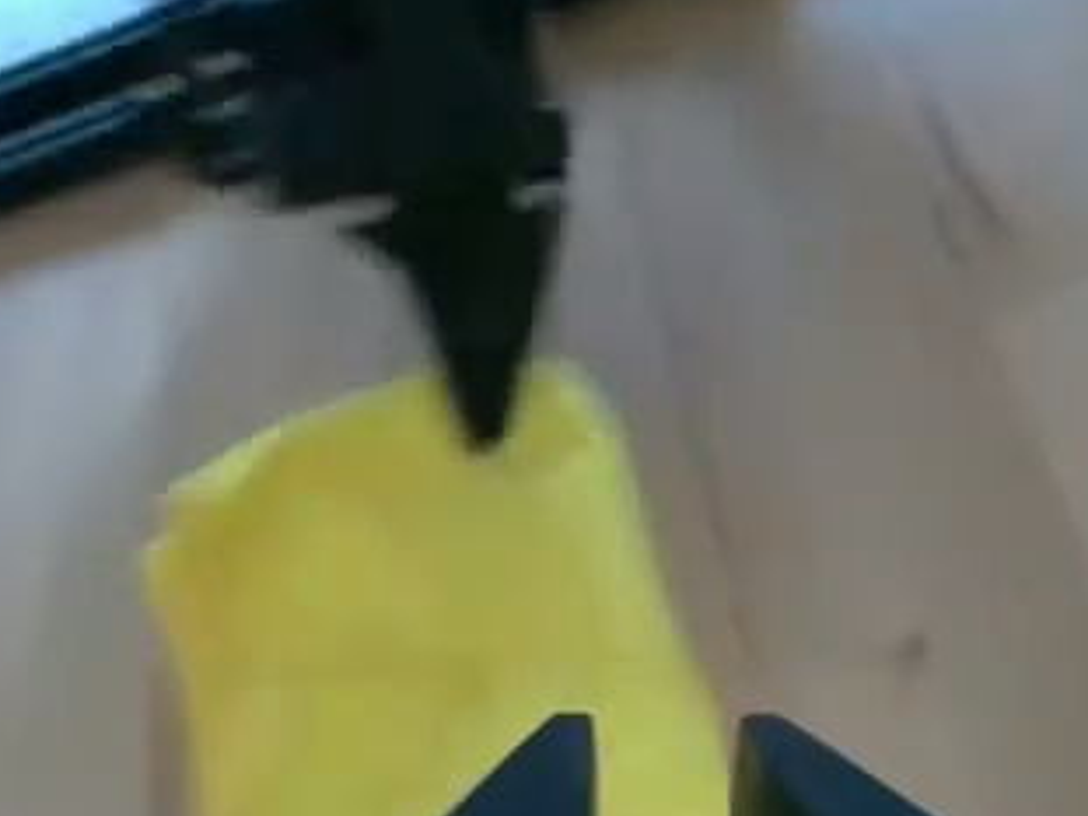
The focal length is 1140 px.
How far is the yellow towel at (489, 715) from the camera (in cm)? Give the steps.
Actual span ~ 15.9 cm
Edges: (192, 771), (701, 676)
Span in the image = sqrt((701 - 192)**2 + (771 - 676)**2) = 518 px
Distance from the camera = focal length * actual span / span in the image = 1140 * 15.9 / 518 = 35.0 cm
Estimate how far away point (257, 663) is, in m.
0.360
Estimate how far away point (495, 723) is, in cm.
33.3
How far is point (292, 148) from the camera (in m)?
0.255
